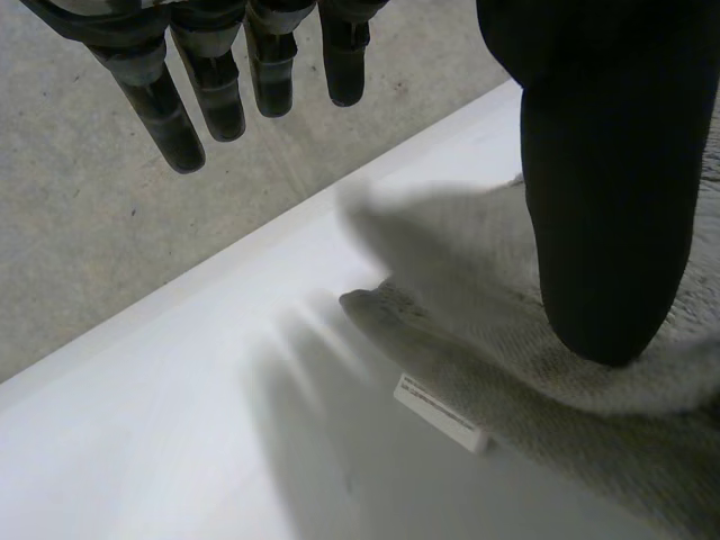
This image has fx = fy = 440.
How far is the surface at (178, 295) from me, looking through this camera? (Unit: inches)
21.6in
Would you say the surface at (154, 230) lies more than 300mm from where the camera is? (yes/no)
Yes
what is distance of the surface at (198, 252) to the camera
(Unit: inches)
23.9in
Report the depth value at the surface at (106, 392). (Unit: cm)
42.3cm
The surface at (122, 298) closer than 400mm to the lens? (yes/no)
No
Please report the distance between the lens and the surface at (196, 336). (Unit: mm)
450mm
